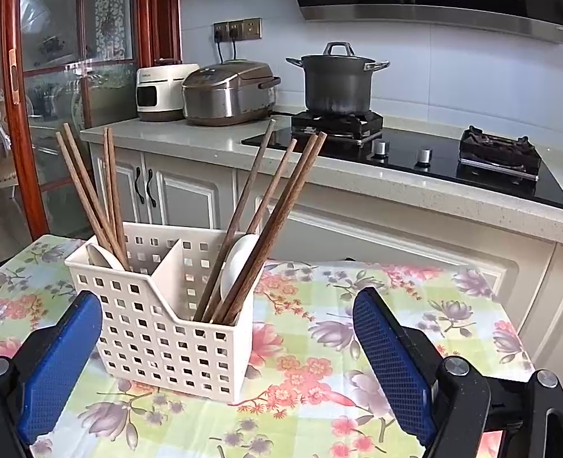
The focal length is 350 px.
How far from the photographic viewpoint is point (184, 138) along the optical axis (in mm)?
968

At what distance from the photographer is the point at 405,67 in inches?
41.25

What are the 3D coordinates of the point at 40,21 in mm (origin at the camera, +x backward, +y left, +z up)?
(-989, 954, 843)

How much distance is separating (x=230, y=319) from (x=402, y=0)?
1.042 m

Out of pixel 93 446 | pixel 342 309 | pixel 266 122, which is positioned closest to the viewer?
pixel 93 446

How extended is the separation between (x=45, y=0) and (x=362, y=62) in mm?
1280

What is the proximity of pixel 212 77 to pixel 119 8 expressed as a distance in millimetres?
802

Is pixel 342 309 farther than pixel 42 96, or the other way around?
pixel 42 96

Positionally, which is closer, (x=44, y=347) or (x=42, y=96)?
(x=44, y=347)

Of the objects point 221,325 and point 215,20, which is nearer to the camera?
point 221,325

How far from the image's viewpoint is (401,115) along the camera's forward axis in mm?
1125

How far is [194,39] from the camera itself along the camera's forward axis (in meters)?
1.453

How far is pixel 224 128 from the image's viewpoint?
1090mm

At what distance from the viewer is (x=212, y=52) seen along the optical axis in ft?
4.693

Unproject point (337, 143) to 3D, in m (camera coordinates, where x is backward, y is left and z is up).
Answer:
(-0.876, -0.148, 0.217)

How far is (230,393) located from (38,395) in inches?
10.02

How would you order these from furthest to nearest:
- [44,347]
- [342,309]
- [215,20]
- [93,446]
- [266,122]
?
[215,20]
[266,122]
[342,309]
[93,446]
[44,347]

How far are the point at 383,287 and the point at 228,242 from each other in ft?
0.918

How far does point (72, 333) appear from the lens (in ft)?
0.300

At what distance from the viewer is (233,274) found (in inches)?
11.23

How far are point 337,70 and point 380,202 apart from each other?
15.12 inches

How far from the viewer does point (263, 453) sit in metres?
0.261

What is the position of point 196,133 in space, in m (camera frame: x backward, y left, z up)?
(-1.017, 0.256, 0.290)
